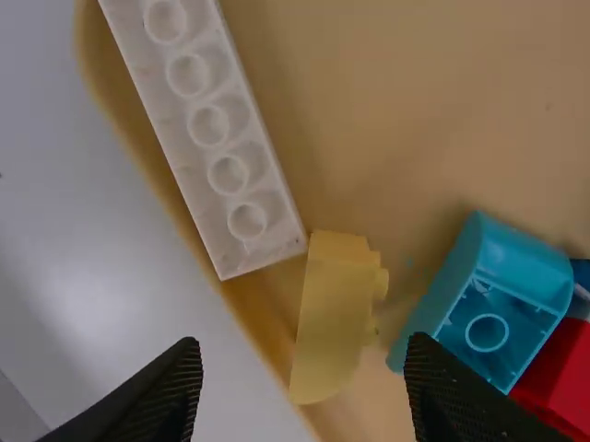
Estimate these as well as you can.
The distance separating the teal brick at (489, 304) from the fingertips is 6.1 centimetres.
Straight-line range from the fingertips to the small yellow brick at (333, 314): 1.7 centimetres.
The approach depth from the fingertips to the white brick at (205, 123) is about 4.7 centimetres.
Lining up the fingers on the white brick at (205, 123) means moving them 3.2 centimetres left and 5.1 centimetres up.
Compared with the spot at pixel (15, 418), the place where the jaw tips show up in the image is higher.
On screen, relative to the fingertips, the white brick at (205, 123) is higher.
